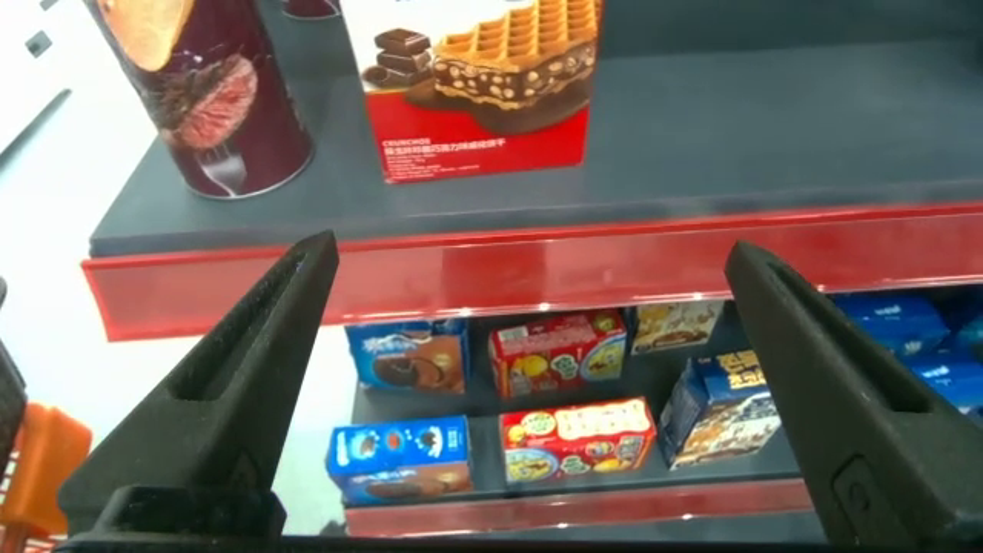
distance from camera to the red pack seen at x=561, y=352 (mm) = 559
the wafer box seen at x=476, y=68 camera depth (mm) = 202
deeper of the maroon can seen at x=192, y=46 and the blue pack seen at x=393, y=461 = blue pack
